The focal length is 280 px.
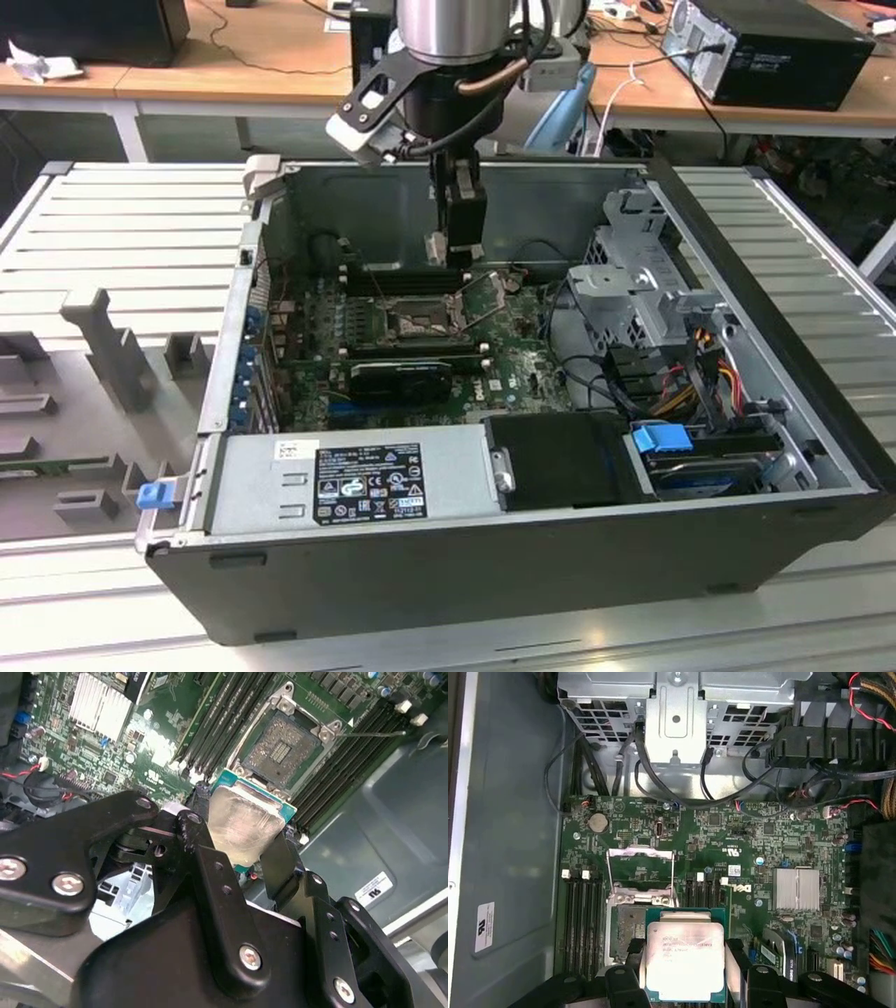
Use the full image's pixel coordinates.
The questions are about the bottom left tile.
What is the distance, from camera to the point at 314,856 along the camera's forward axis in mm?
300

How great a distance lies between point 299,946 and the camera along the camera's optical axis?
0.083 m

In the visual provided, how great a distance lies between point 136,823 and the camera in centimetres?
9.6

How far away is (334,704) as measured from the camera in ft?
0.784

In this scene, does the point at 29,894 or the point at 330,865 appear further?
the point at 330,865

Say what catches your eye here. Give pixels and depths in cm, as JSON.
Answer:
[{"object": "cpu", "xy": [245, 822], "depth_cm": 14.4}, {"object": "thin locking lever", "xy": [375, 734], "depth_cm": 25.0}]

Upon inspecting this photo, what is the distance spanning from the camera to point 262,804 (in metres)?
0.141

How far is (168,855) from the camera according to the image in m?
0.107

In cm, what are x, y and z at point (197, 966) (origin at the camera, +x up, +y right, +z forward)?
(-2.9, -0.6, 6.2)

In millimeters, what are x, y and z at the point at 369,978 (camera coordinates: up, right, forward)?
(-47, 50, 93)

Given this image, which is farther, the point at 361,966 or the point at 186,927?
the point at 361,966

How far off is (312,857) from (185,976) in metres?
0.266

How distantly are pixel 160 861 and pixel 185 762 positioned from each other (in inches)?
7.08

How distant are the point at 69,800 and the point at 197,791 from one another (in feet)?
0.707

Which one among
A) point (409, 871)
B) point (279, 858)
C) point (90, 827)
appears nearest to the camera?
point (90, 827)

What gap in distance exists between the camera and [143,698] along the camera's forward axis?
18.5 cm

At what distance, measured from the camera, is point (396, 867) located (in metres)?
0.206

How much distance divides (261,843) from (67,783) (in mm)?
231
